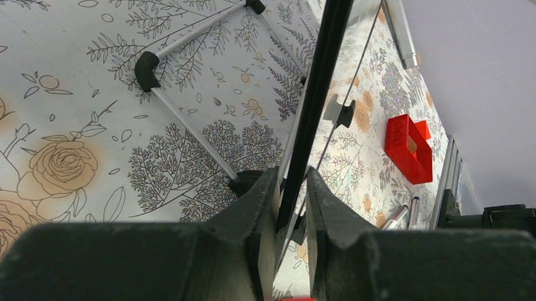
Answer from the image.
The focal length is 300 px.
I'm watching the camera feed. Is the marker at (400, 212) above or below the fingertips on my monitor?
below
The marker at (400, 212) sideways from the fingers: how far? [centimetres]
right: 14.8 cm
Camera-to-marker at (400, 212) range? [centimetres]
around 41.1 cm
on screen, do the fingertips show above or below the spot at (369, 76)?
below
